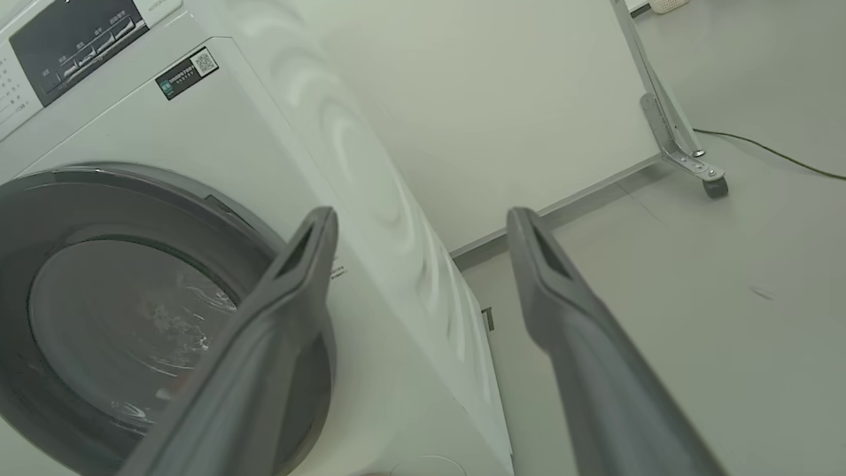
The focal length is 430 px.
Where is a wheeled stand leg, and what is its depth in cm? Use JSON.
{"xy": [687, 160], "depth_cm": 91.2}
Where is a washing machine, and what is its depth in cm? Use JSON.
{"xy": [77, 202], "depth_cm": 42.0}
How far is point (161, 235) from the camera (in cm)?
45.7
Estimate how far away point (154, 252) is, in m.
0.484
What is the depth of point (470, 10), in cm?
89.1
